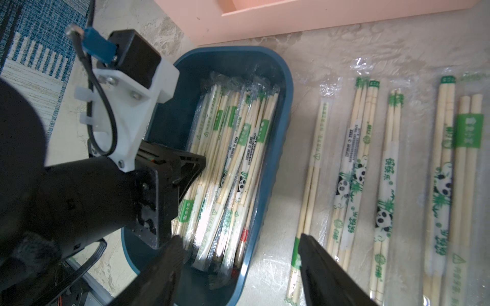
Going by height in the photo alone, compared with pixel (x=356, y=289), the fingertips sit higher.
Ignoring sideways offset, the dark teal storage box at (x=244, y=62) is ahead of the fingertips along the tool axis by 150mm.
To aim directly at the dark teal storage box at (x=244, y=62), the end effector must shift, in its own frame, up.
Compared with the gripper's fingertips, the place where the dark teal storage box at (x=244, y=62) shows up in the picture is higher.
